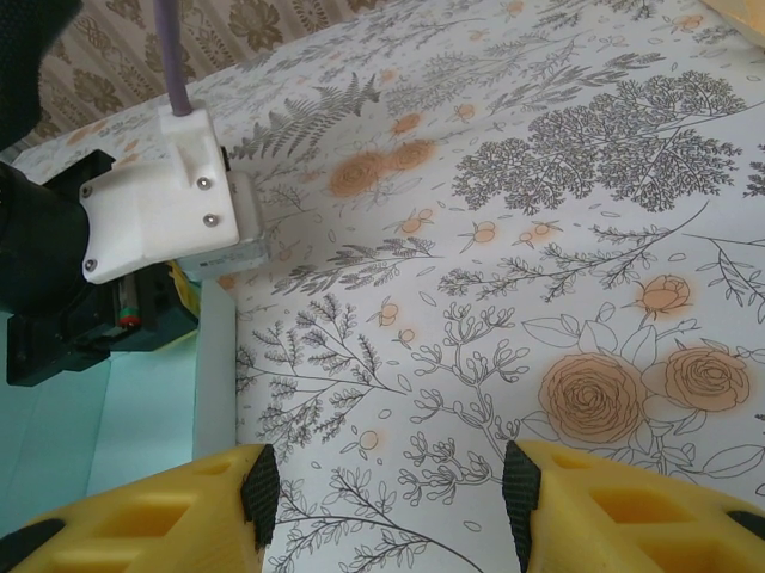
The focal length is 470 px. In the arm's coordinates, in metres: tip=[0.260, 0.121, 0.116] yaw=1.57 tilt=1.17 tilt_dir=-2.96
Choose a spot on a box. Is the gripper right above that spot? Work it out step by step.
Box: pixel (144, 407)
Going straight down, the gripper lands at: (506, 551)
Error right in the picture: about -0.198 m
Error up in the picture: about 0.090 m
Picture right, in the arm's axes = (cos(yaw), sin(yaw)) = (cos(1.57), sin(1.57)) = (0.001, 1.000)
Picture up, in the arm's axes = (-sin(yaw), cos(yaw)) = (-1.000, 0.001)
Move = error right * picture right + error up * picture up = -0.198 * (0.001, 1.000) + 0.090 * (-1.000, 0.001) = (-0.090, -0.198) m
Target = tip + move = (0.260, 0.121) + (-0.090, -0.198) = (0.170, -0.077) m
Length of the move = sqrt((-0.090)^2 + (-0.198)^2) = 0.217 m
Lined up (within 0.02 m)? 0.217 >= 0.02, so no
